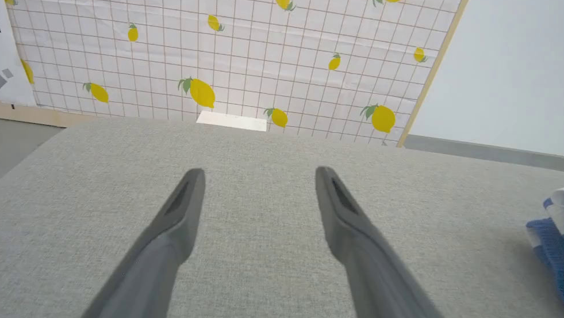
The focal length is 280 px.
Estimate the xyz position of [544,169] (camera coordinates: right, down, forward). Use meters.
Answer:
(0.425, 0.017, 0.494)

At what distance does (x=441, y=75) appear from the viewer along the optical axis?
3.530 feet

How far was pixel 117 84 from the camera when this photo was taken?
0.858 metres

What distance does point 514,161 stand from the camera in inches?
51.60

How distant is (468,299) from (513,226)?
5.65 inches

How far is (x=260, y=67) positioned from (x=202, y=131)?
515mm

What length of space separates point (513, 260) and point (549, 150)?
4.511 feet

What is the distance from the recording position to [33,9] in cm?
70.9

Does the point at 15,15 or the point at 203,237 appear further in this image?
the point at 15,15

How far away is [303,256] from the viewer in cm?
24.1

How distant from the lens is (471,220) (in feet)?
1.060

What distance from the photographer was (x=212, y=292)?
19.9 cm

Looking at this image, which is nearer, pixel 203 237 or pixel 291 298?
pixel 291 298

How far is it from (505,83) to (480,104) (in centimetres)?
10.2

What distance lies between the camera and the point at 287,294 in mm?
210

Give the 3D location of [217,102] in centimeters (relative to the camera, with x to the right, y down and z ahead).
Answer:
(-21.6, -18.7, 91.3)

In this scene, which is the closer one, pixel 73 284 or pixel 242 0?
pixel 73 284

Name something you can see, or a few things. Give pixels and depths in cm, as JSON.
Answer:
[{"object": "lemon-patterned panel", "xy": [227, 34], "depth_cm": 79.6}]
